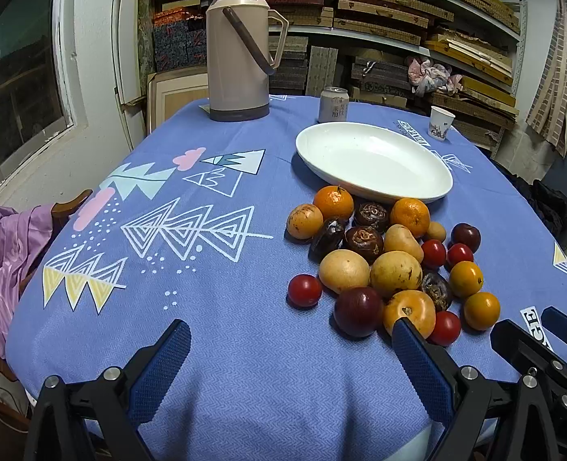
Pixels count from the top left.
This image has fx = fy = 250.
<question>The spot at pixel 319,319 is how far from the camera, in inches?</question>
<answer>7.6 inches</answer>
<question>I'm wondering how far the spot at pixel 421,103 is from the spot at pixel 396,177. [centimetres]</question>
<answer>136.5 centimetres</answer>
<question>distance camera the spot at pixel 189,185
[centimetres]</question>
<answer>34.0 centimetres</answer>
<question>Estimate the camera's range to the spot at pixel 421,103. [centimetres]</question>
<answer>127.5 centimetres</answer>
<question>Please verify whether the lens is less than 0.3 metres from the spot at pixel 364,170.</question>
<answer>no</answer>
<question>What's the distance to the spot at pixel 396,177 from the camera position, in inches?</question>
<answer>14.2 inches</answer>
